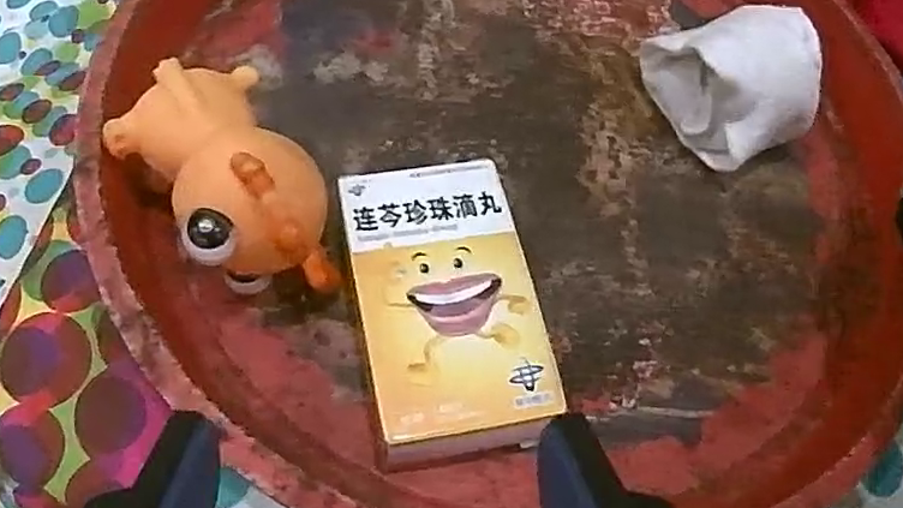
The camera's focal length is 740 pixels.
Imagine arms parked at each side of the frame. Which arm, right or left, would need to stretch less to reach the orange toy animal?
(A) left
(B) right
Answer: (A) left
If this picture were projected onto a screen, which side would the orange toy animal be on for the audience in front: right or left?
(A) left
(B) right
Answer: (A) left
